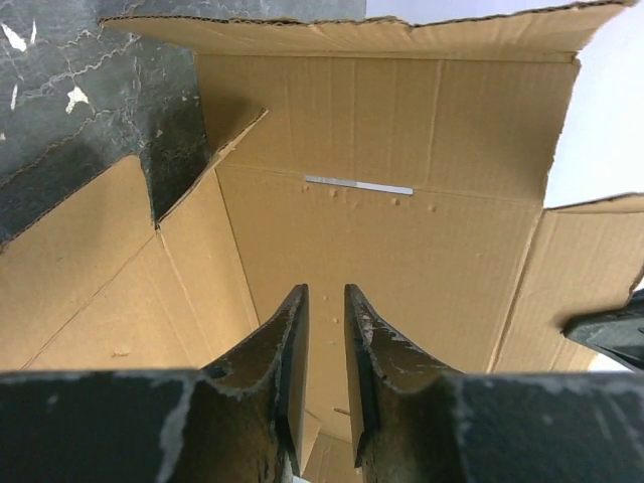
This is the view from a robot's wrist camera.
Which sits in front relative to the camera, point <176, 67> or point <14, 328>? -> point <14, 328>
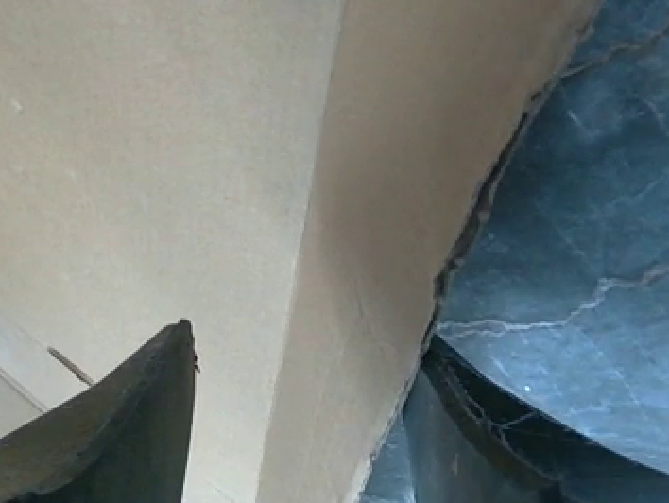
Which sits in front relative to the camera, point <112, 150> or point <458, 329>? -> point <458, 329>
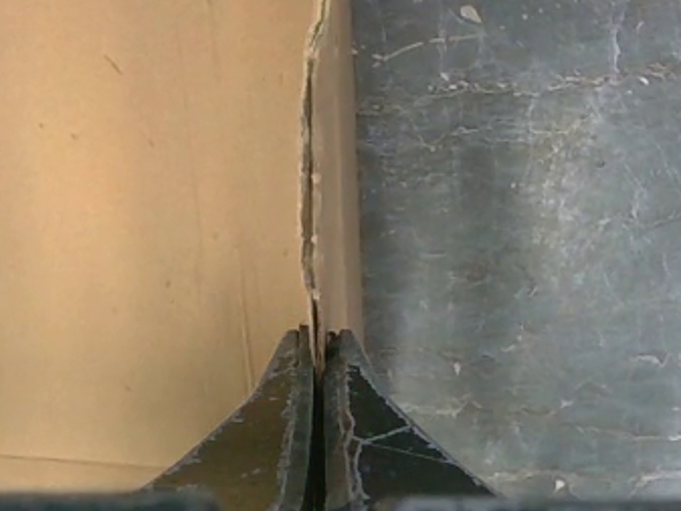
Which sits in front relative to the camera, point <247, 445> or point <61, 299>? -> point <247, 445>
